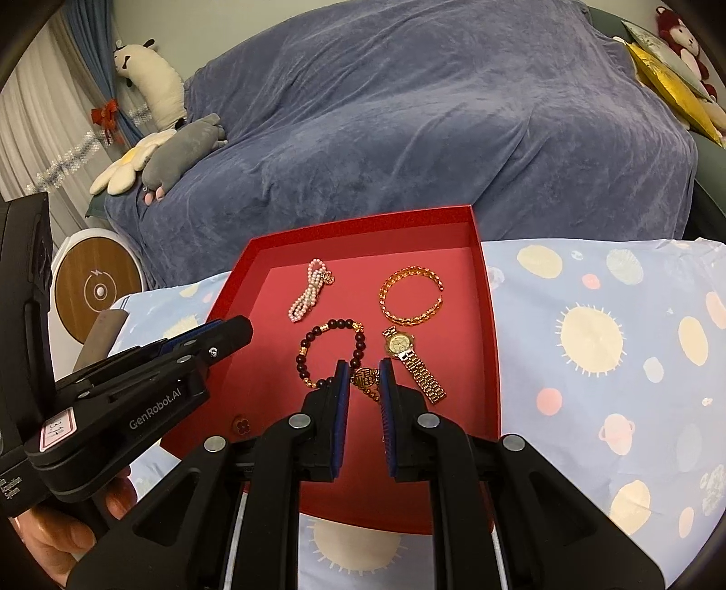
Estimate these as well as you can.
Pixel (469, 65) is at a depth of 647 mm.
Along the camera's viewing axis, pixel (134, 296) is 429 mm out.
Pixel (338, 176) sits 642 mm from the camera.
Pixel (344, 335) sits 239 mm from the camera.
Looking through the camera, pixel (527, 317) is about 199 mm away.
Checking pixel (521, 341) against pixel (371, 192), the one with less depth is pixel (521, 341).
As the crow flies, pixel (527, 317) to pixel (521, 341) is 24 mm.
